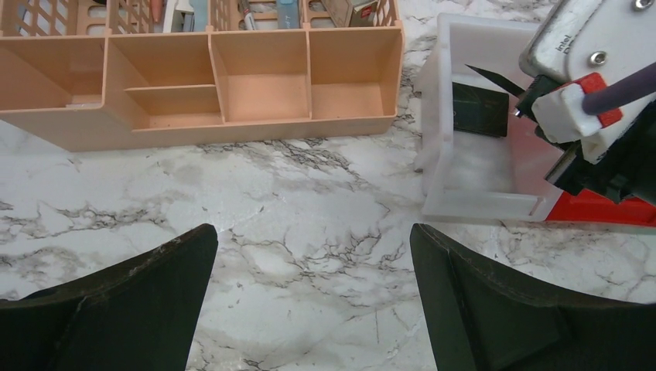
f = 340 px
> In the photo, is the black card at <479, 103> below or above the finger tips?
above
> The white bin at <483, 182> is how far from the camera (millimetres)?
354
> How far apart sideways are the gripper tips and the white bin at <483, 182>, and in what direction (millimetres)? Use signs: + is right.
170
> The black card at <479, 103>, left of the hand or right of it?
right
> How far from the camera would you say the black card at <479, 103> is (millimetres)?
368
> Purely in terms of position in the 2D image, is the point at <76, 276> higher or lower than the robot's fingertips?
lower
